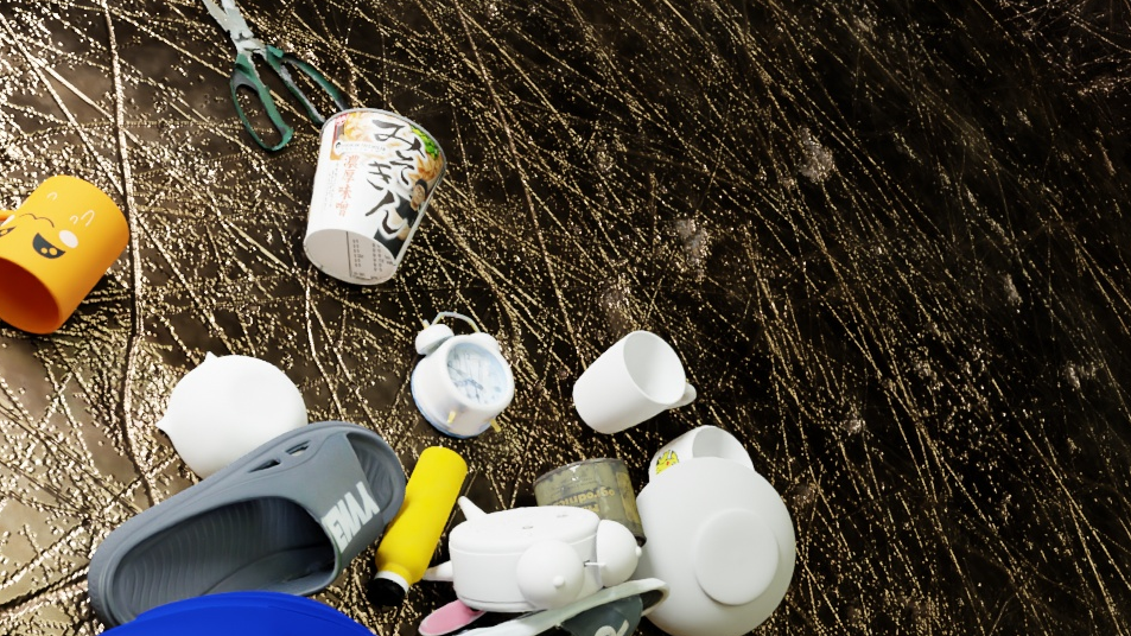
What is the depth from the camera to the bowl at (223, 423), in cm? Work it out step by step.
Opposite edges: (169, 439), (288, 376)
True size parallel to the image plane ≈ 10.7 cm
Size in the image = sqrt((288 - 169)^2 + (439 - 376)^2) = 135 px
Focal length ≈ 1090 px
Distance from the camera = focal length * true size / size in the image = 1090 * 10.7 / 135 = 86.4 cm
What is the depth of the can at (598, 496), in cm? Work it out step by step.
Opposite edges: (533, 486), (641, 524)
True size parallel to the image plane ≈ 10.4 cm
Size in the image = sqrt((641 - 533)^2 + (524 - 486)^2) = 114 px
Distance from the camera = focal length * true size / size in the image = 1090 * 10.4 / 114 = 99.4 cm
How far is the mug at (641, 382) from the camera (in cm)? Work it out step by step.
Opposite edges: (573, 404), (680, 359)
True size parallel to the image plane ≈ 11.7 cm
Size in the image = sqrt((680 - 573)^2 + (404 - 359)^2) = 116 px
Distance from the camera = focal length * true size / size in the image = 1090 * 11.7 / 116 = 109.9 cm
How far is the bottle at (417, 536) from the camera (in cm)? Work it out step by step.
Opposite edges: (451, 449), (381, 606)
True size parallel to the image plane ≈ 14.3 cm
Size in the image = sqrt((451 - 381)^2 + (606 - 449)^2) = 172 px
Distance from the camera = focal length * true size / size in the image = 1090 * 14.3 / 172 = 90.6 cm
